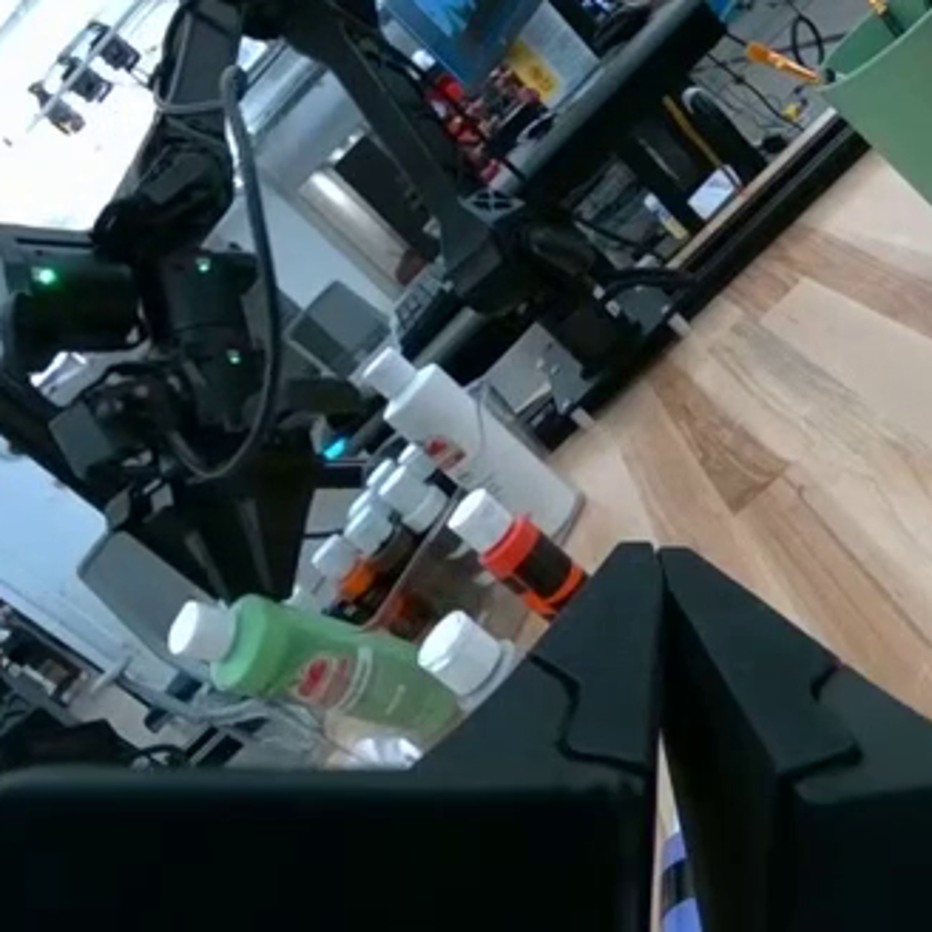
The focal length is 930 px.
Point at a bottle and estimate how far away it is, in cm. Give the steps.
Position in the image: (436, 410)
Opposite edges: (374, 361), (567, 528)
Size in the image = √((567 - 374)² + (528 - 361)²) = 255 px
Real size ≈ 17.0 cm
Distance from the camera = focal length × real size / size in the image = 930 × 17.0 / 255 = 62.0 cm
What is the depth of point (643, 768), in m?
0.06
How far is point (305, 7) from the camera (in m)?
0.67
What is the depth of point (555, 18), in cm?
134.8
